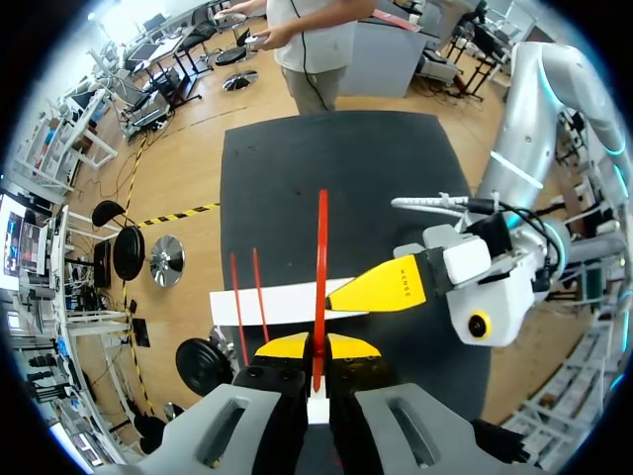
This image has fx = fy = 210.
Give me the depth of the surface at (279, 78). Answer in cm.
Approximately 153.1 cm.

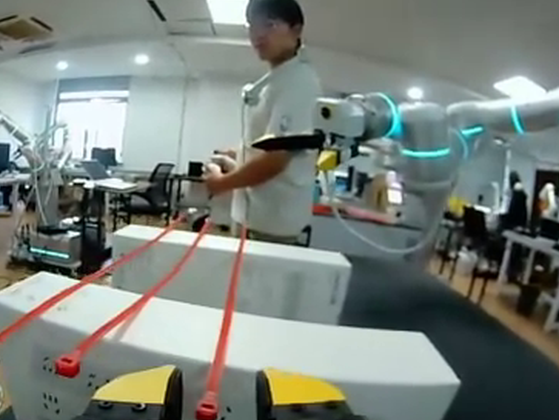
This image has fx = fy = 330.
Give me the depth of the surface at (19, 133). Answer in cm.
Approximately 193.7 cm.

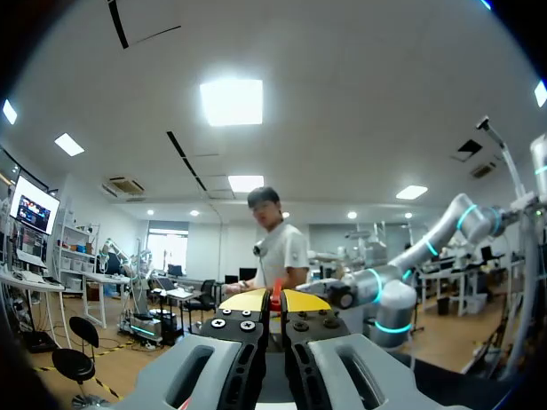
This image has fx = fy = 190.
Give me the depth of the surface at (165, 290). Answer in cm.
Approximately 187.4 cm.

